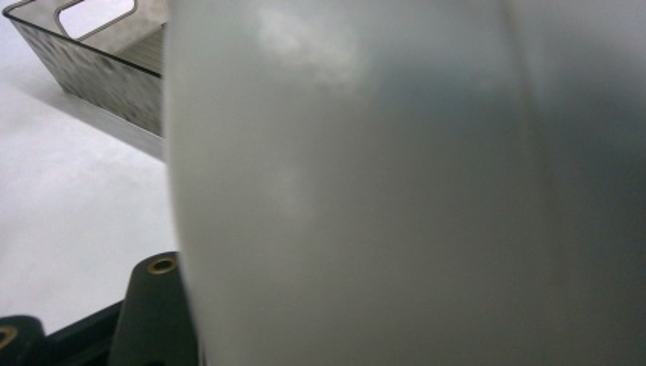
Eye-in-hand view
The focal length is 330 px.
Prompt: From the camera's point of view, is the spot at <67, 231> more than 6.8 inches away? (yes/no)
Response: yes

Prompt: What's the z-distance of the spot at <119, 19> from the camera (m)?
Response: 0.305 metres

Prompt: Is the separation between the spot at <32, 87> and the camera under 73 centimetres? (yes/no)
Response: yes

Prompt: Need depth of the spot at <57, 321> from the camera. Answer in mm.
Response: 197 millimetres

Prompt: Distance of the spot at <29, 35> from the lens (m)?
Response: 0.266 metres

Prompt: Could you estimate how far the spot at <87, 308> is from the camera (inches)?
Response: 7.9 inches

